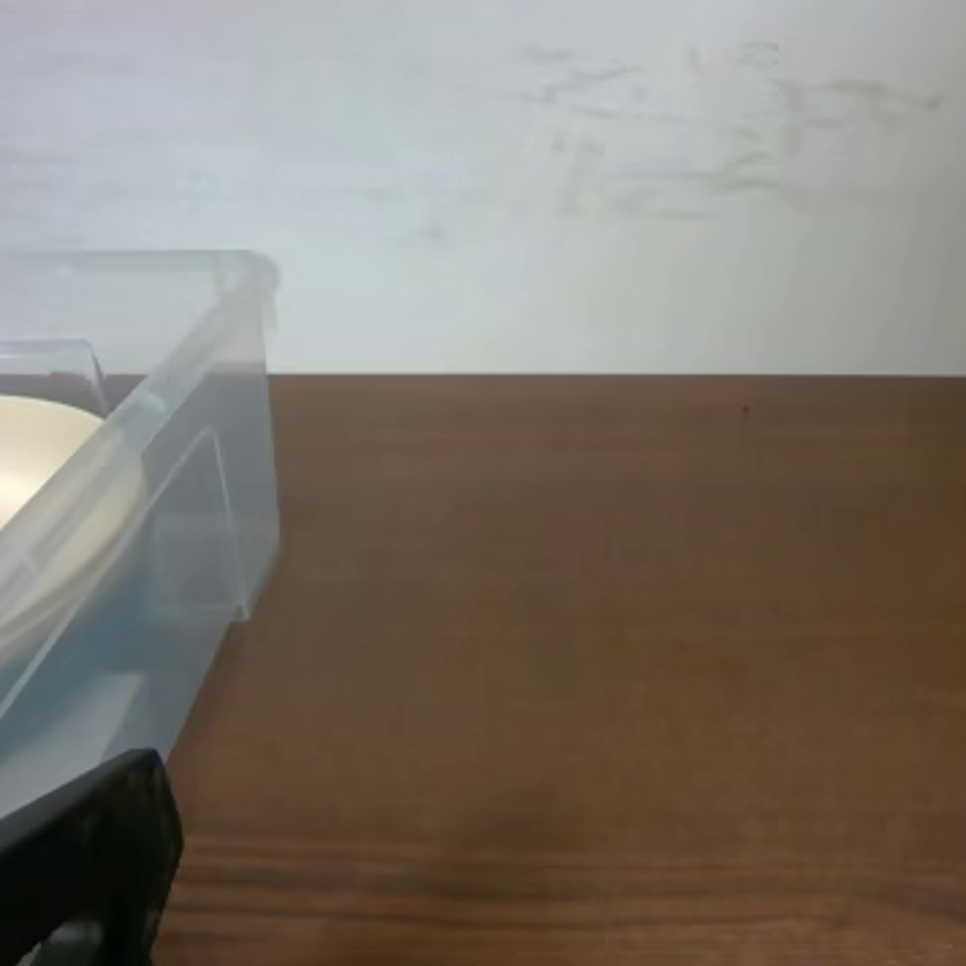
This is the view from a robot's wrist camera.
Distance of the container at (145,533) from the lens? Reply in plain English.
Somewhere near 283 mm.
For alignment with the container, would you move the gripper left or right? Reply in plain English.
The container? left.
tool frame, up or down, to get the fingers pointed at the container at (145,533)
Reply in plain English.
It's down.
